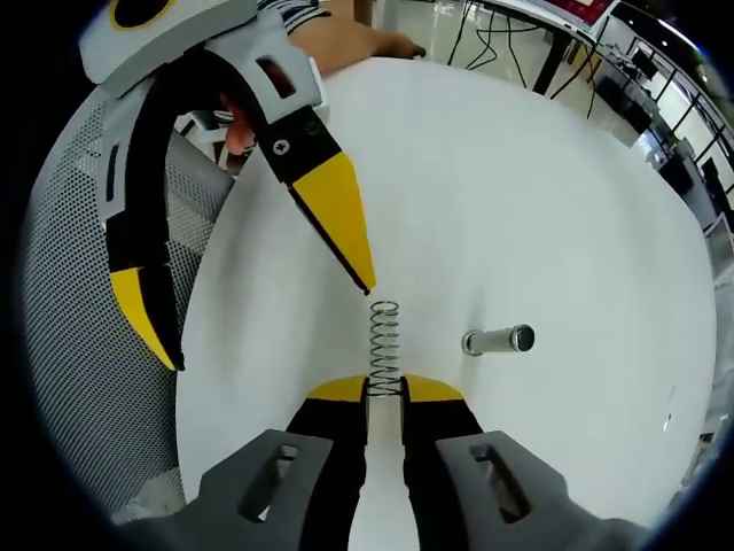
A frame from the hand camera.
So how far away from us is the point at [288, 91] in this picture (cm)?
6.7 cm

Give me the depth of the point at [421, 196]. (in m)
0.170 m

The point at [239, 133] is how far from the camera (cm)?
9.3 cm

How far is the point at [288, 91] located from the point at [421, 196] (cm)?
12.2 cm

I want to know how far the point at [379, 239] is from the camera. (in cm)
15.9 cm

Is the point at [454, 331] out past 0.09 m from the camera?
Yes

